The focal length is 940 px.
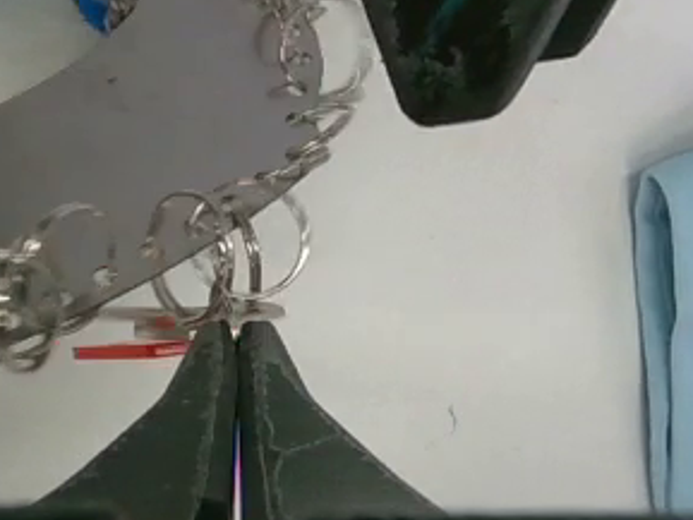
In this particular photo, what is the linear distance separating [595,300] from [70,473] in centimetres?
22.2

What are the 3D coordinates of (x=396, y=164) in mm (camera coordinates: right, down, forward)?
(16, -32, 312)

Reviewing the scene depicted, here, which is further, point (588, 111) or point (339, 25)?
point (588, 111)

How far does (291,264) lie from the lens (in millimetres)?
292

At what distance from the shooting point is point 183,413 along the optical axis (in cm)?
10.1

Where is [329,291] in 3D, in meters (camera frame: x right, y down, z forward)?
(-0.006, 0.010, 0.303)

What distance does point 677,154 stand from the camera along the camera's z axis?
15.88 inches

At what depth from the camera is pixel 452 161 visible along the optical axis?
327 mm

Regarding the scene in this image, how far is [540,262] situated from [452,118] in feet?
0.862

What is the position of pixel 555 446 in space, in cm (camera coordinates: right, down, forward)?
(8.2, 7.4, 38.5)

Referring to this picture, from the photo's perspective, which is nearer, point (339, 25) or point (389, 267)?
point (339, 25)

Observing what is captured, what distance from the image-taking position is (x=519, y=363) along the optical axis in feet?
1.192

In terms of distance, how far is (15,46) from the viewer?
0.229 m

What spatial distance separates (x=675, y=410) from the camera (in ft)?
1.332

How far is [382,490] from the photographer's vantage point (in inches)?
3.31

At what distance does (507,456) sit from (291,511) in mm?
303

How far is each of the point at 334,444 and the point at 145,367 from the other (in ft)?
0.596

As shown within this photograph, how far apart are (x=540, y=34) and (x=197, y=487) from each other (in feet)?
0.185

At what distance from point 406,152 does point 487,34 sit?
21.5cm

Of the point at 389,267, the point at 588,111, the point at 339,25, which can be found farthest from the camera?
the point at 588,111

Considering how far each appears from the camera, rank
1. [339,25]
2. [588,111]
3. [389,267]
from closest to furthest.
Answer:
[339,25] → [389,267] → [588,111]

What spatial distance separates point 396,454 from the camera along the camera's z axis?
0.332m
